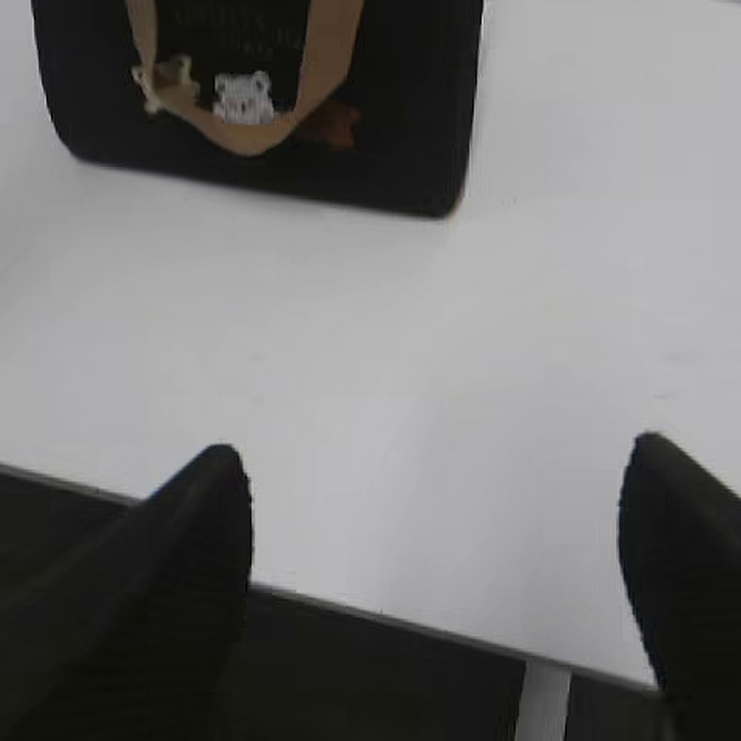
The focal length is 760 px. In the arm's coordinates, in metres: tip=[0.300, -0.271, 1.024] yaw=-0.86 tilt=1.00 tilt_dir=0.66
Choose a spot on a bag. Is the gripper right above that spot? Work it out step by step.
Bag: pixel (399, 91)
Going straight down, the gripper lands at: (390, 712)
Error right in the picture ≈ -0.004 m
Error up in the picture ≈ 0.279 m
Picture right, in the arm's axes = (cos(yaw), sin(yaw)) = (cos(-0.86), sin(-0.86)) = (0.652, -0.758)
Picture up, in the arm's axes = (-sin(yaw), cos(yaw)) = (0.758, 0.652)
Move = error right × picture right + error up × picture up = -0.004 × (0.652, -0.758) + 0.279 × (0.758, 0.652) = (0.209, 0.185) m
Target = tip + move = (0.300, -0.271) + (0.209, 0.185) = (0.509, -0.086) m
Length of the move = √(0.209² + 0.185²) = 0.279 m
Lined up (within 0.02 m)? 0.279 ≥ 0.02, so no
